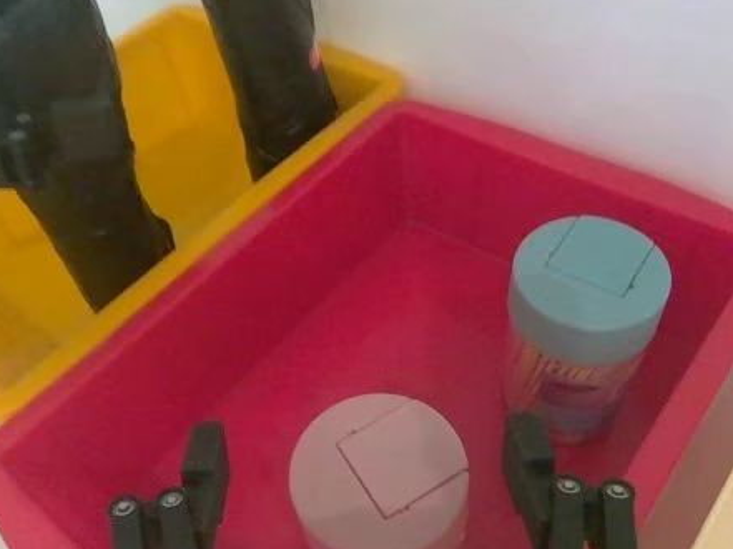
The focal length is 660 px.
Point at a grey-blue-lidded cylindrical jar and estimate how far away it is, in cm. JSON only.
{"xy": [589, 290], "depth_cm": 20.4}
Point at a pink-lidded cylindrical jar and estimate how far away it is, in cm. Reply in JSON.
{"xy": [381, 483], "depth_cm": 17.7}
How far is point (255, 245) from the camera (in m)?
0.27
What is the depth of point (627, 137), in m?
0.27
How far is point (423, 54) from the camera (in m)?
0.31
